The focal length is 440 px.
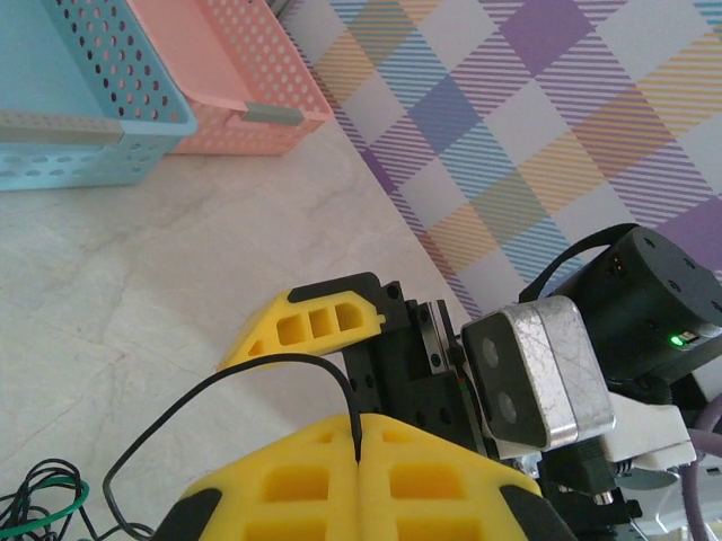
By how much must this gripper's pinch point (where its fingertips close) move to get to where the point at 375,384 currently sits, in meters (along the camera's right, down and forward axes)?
(0.009, 0.016, 0.109)

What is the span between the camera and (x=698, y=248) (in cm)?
57.5

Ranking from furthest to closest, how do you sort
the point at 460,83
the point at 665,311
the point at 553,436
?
1. the point at 460,83
2. the point at 665,311
3. the point at 553,436

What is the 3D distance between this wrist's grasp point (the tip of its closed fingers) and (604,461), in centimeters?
8.2

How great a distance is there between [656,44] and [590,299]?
522 millimetres

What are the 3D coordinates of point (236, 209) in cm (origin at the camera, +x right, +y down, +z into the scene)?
(-11.6, -6.2, 43.6)

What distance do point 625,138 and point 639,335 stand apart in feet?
1.662

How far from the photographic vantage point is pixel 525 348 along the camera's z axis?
0.125 m

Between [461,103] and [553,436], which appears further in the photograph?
[461,103]

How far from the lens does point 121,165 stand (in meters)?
0.324

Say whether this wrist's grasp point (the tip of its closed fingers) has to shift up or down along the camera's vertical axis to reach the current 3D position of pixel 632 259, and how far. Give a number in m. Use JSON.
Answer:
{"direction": "up", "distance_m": 0.040}

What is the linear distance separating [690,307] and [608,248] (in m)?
0.040

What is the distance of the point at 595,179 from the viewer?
612 millimetres

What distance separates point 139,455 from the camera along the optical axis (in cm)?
26.8

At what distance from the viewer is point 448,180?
71.3 cm

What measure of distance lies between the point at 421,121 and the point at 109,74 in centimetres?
47.0

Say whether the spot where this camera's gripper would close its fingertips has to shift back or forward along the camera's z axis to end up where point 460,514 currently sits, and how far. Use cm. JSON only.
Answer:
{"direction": "back", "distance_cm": 3.5}

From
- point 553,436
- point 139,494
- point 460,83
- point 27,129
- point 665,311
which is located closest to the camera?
point 553,436

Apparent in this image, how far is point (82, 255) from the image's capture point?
30.6 cm

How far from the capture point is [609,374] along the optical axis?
19.8 cm

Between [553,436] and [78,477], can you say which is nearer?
[553,436]

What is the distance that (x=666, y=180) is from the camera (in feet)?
1.879

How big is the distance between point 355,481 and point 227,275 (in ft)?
1.126

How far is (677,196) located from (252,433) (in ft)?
1.951

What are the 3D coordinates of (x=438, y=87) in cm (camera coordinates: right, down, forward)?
(12.9, -28.5, 68.1)

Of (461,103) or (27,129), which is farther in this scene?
(461,103)

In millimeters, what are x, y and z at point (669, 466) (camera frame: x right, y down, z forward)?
(94, 58, 131)
